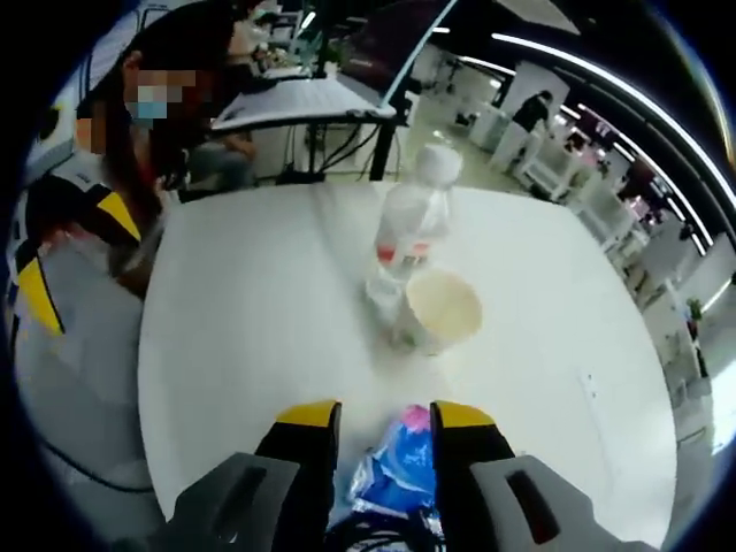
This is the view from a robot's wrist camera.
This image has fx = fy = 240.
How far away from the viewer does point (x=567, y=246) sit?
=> 0.500 m
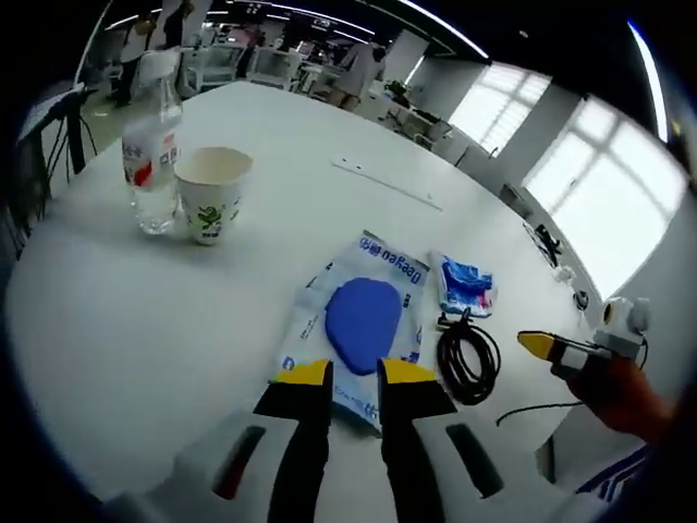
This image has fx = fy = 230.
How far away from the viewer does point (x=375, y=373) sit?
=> 0.193 m
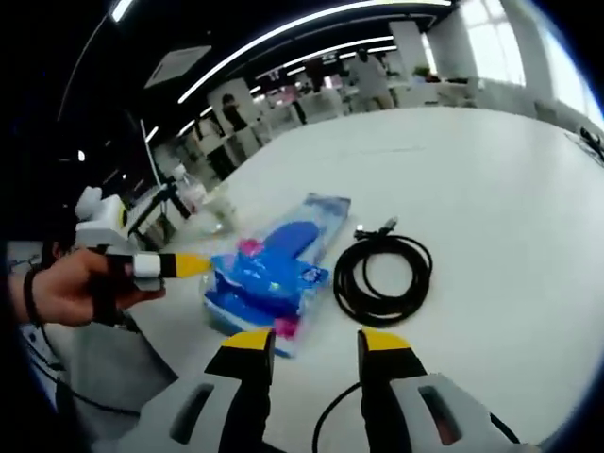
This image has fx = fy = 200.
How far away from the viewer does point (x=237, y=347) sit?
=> 0.079 m
